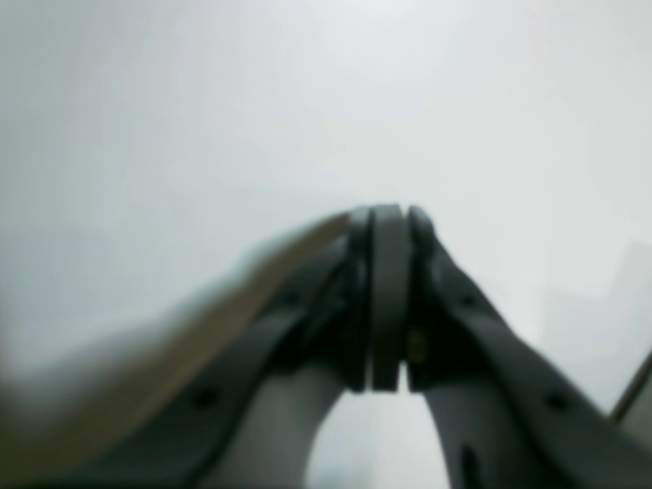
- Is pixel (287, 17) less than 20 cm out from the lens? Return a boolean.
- true
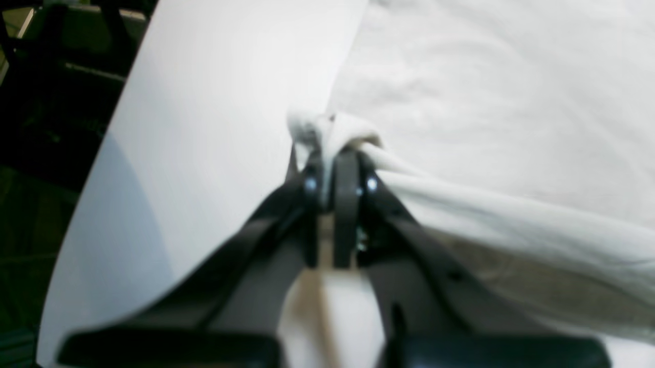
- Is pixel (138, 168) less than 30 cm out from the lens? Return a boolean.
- true
